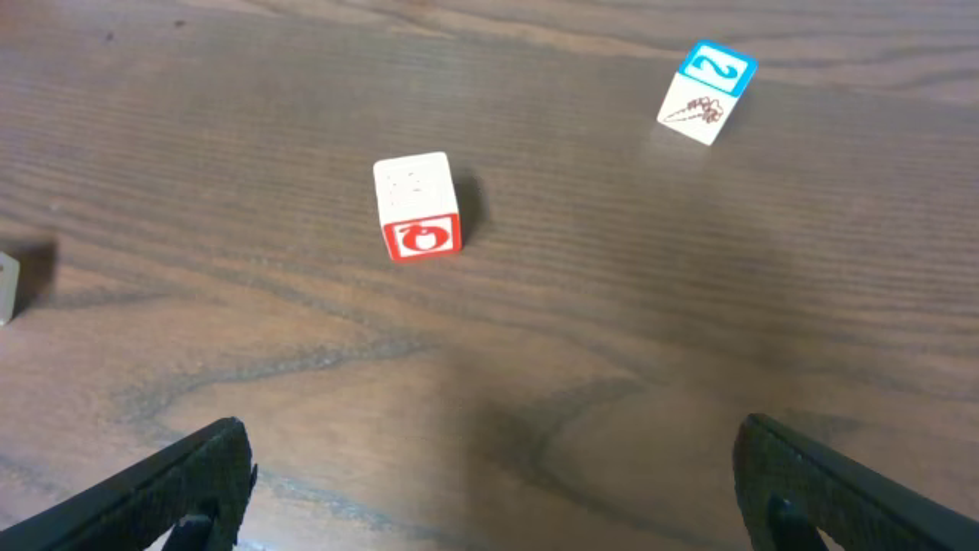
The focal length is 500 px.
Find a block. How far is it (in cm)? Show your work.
Location: (715, 74)
Edges: (677, 73), (734, 107)
Size in pixels = √((734 - 677)² + (107 - 73)²) = 66 px
Physical size ≈ 2.9 cm
Depth = focal length · physical size / size in pixels = 500 · 2.9 / 66 = 22.0 cm
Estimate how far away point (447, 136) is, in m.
0.244
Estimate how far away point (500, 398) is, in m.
0.185
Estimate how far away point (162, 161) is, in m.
0.237
